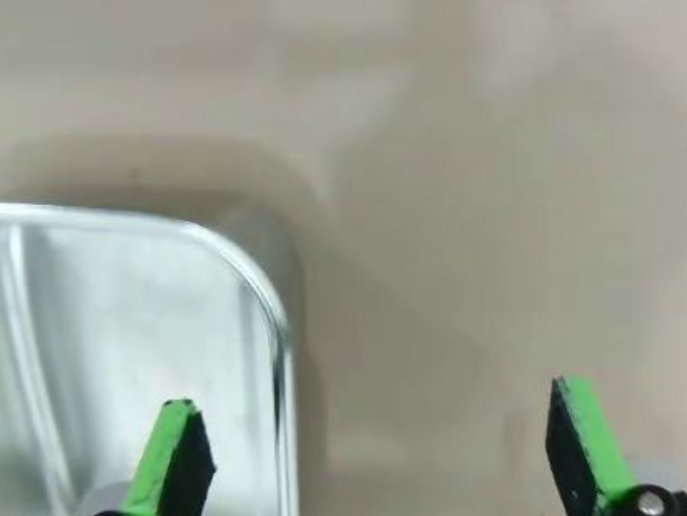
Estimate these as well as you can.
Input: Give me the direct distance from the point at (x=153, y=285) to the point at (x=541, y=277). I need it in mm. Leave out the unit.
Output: 116
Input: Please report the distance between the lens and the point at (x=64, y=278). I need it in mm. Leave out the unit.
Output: 187
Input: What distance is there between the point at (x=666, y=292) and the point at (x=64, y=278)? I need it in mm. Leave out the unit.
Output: 191
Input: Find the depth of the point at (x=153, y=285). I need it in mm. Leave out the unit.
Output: 182
